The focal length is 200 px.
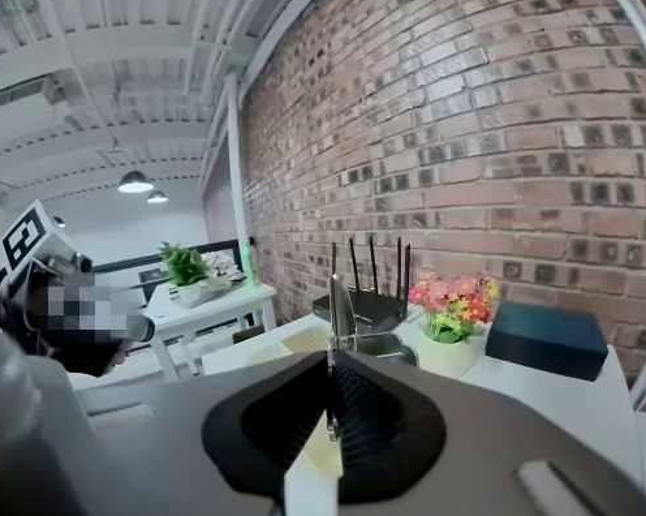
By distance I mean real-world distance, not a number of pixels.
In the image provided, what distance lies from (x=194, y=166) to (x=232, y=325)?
3.939 metres

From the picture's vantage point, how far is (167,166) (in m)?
3.464

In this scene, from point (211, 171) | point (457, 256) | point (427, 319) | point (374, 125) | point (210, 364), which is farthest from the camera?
point (211, 171)

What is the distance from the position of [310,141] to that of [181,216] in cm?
438.2

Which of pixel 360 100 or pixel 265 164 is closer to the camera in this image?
pixel 360 100

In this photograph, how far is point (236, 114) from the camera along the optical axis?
1.389 metres

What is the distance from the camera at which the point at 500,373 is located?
0.246 m

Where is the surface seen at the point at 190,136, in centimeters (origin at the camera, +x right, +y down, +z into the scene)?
(-219.3, -199.2, 260.9)

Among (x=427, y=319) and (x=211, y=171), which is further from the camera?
(x=211, y=171)

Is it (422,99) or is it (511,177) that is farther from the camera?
(422,99)

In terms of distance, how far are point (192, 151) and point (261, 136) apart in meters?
3.441

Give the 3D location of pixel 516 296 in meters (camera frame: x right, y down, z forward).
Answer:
(0.464, 0.093, 0.345)

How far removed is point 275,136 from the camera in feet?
3.728

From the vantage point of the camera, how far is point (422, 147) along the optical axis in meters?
0.473

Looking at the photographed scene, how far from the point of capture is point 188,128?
8.288ft

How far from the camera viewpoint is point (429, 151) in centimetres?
46.2

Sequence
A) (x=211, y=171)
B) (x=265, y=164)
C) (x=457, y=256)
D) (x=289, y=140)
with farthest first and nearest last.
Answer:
(x=211, y=171), (x=265, y=164), (x=289, y=140), (x=457, y=256)

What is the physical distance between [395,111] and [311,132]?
18.07 inches

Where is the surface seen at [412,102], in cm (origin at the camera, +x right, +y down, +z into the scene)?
(25.6, -46.0, 45.4)

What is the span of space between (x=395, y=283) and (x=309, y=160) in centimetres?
69.5

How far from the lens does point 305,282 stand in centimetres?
115.2

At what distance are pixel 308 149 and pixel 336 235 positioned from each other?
459mm

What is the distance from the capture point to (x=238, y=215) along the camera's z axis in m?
1.526
